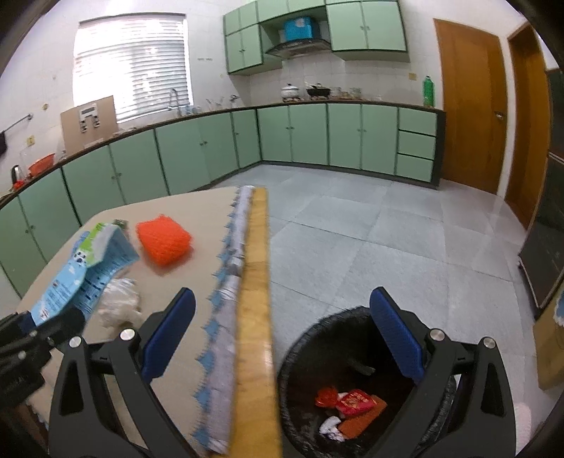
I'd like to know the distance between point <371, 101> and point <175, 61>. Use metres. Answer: Around 2.21 m, point to point.
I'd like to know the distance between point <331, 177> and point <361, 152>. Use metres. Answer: Around 0.41 m, point to point.
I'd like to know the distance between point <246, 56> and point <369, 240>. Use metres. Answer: Around 2.64 m, point to point.
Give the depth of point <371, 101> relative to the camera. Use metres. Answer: About 1.61 m.
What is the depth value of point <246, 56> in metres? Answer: I'd estimate 2.06 m.
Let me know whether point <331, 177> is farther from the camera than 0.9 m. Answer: Yes
